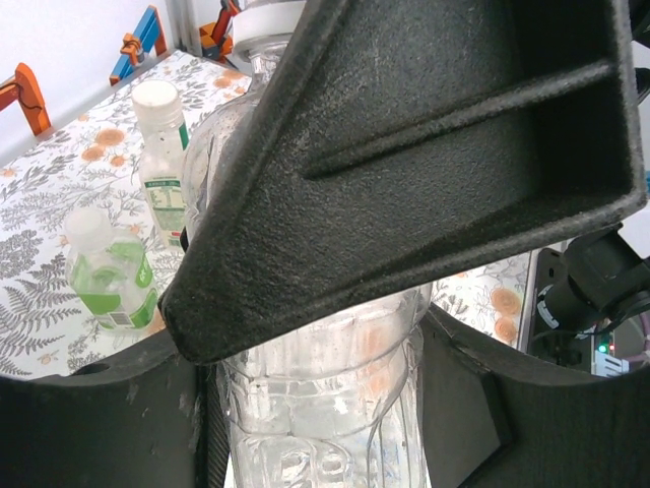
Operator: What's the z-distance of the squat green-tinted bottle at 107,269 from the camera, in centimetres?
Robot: 33 centimeters.
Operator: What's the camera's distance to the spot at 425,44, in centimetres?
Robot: 6 centimeters.
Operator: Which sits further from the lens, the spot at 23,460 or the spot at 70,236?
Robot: The spot at 70,236.
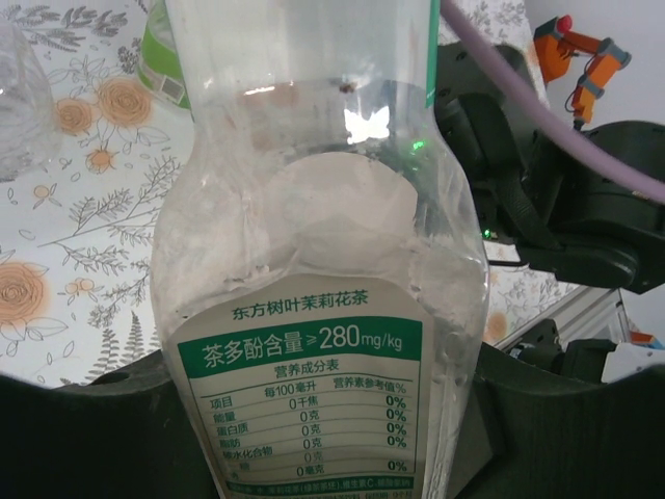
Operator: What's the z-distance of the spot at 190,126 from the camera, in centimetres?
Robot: 37 centimeters.
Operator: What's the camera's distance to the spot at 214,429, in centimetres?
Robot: 7 centimeters.
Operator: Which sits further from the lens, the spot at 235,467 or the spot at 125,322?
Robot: The spot at 125,322.
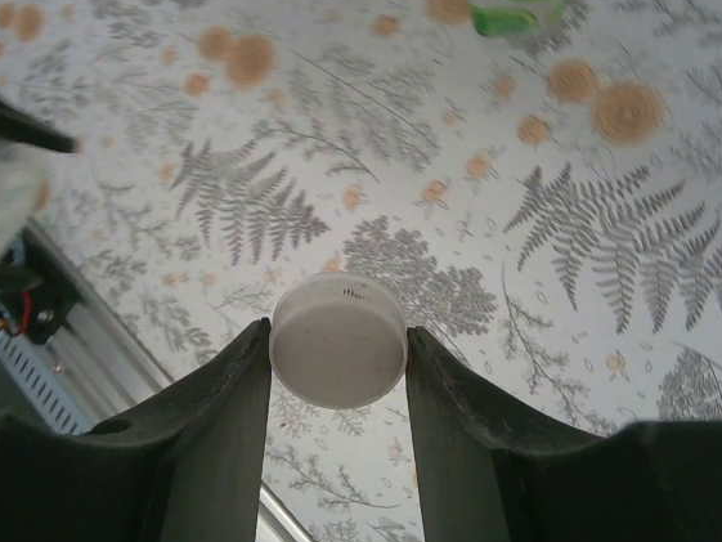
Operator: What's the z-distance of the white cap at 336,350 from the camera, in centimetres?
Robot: 14 centimeters.
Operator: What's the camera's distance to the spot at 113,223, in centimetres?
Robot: 47 centimeters.
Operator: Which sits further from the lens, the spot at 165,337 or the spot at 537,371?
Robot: The spot at 165,337.
